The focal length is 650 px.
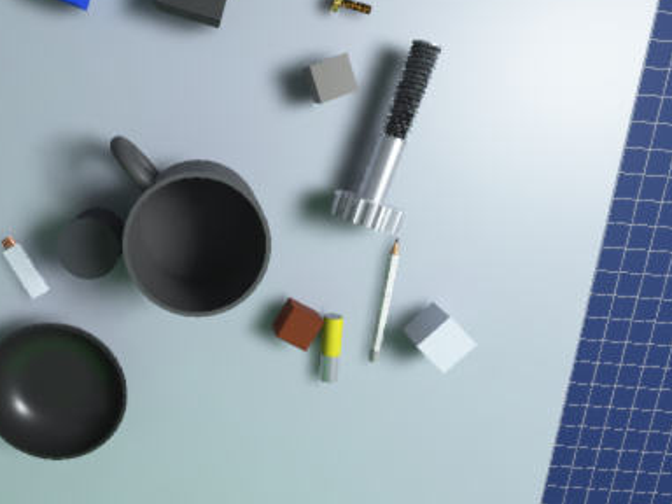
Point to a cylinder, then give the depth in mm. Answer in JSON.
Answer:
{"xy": [91, 244], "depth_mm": 400}

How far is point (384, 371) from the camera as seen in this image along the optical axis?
1.662 feet

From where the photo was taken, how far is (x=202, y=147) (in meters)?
0.442

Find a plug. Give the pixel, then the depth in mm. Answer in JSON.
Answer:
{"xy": [25, 268], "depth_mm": 429}

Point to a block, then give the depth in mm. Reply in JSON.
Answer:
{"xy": [331, 79], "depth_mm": 421}

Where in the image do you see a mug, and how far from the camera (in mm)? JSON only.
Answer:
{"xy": [193, 235], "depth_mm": 450}

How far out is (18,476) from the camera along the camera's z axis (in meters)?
0.469

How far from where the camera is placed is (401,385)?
512 millimetres

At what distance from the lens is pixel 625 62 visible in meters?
0.488

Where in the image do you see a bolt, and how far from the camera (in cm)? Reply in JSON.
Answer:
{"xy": [389, 147], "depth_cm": 43.5}

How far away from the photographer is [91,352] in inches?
17.80

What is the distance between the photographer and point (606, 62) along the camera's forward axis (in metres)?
0.485
